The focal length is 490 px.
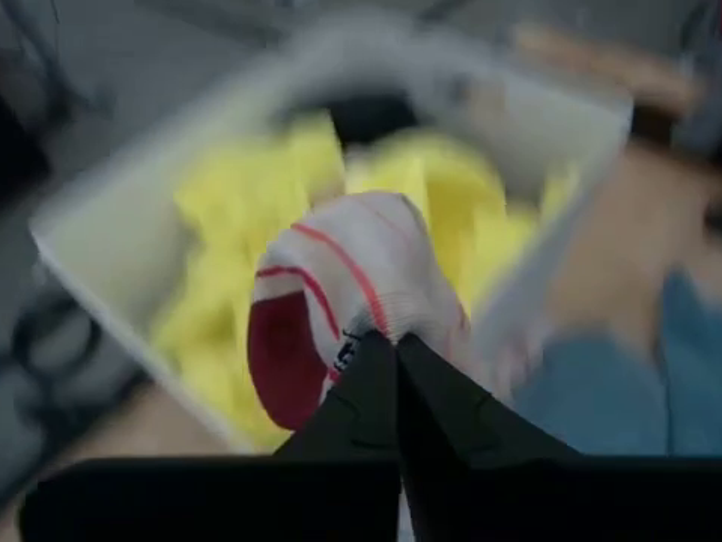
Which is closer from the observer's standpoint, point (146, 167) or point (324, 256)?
point (324, 256)

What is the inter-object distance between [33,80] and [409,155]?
2.632 meters

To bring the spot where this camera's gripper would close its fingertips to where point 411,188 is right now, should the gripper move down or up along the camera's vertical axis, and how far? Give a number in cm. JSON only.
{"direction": "up", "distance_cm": 8.4}

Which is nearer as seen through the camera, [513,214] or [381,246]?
[381,246]

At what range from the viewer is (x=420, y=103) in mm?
499

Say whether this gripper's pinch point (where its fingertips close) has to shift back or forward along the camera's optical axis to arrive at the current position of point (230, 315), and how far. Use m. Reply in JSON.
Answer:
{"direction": "forward", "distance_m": 0.303}

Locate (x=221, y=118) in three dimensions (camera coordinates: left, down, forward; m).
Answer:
(0.125, -0.137, 0.437)

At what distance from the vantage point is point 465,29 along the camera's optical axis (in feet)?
7.278

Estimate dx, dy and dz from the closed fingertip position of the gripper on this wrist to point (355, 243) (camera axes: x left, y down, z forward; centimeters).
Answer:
(1.0, -2.7, 1.3)

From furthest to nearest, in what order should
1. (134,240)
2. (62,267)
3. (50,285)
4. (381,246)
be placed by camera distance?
(50,285) > (134,240) > (62,267) > (381,246)

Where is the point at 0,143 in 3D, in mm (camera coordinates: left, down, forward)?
(1274, -450, 1691)

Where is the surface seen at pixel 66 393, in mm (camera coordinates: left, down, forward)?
(826, 344, 1342)

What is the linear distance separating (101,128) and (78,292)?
2044 millimetres

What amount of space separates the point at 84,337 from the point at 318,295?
156.5 centimetres

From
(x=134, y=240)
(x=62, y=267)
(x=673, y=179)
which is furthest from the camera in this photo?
(x=673, y=179)

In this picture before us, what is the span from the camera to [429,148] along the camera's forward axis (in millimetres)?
403

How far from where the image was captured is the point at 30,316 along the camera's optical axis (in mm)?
1506

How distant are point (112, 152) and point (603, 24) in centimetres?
215.7

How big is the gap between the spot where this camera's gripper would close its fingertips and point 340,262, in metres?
0.029

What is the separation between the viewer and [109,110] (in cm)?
211.6

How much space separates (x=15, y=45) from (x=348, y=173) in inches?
107.28

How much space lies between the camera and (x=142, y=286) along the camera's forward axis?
42.8 centimetres

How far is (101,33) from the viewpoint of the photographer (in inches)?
99.00

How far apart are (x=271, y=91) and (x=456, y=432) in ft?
1.478

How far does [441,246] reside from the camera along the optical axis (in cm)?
40.9

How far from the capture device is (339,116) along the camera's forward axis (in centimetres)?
45.0

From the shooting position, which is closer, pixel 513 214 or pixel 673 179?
pixel 513 214
